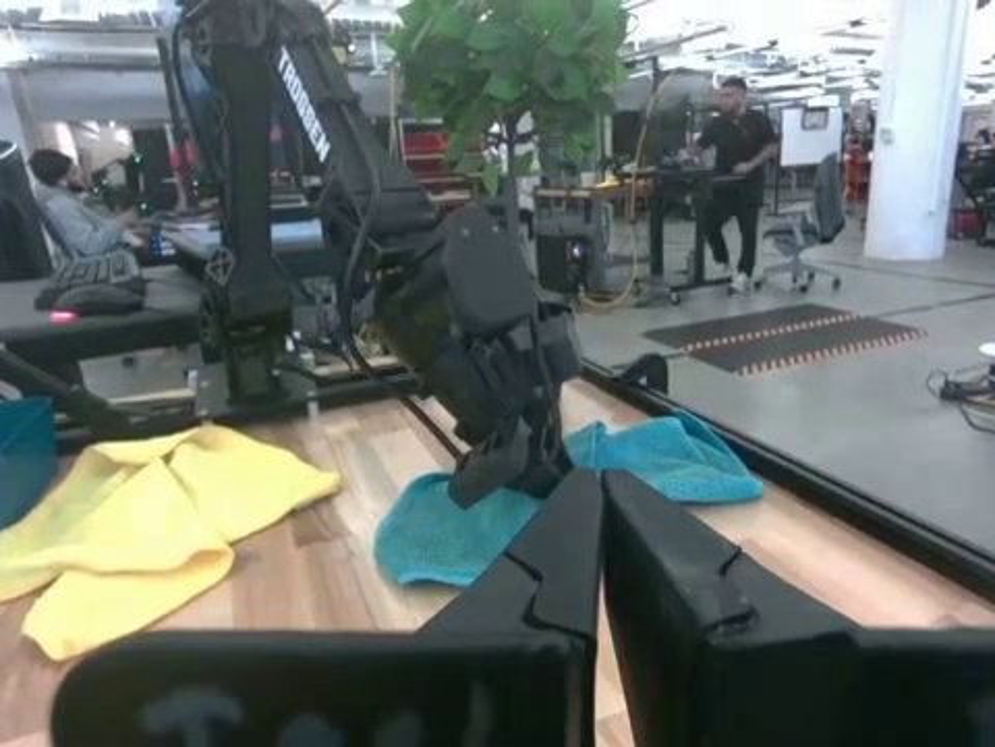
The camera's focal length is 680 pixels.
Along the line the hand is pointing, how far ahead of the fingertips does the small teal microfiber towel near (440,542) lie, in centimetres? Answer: 29.9 centimetres
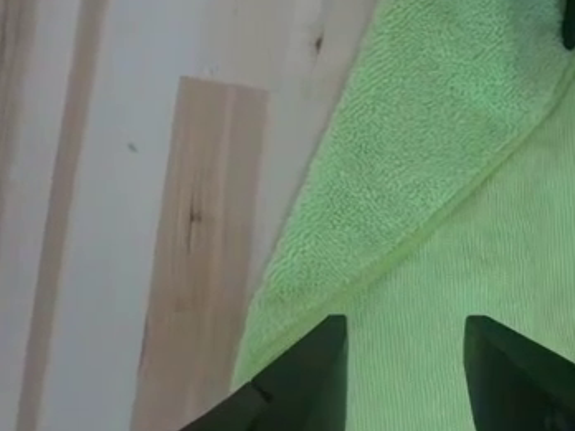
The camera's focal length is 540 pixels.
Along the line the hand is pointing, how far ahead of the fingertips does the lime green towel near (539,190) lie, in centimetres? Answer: 15.3 centimetres
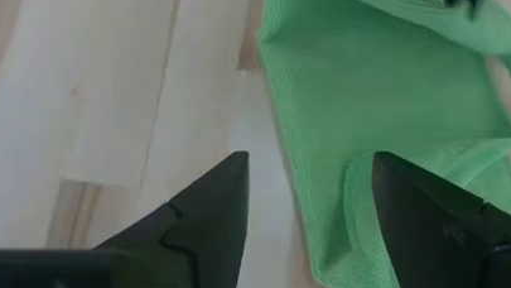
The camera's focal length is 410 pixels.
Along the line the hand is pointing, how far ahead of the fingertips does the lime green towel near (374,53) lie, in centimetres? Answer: 17.1 centimetres
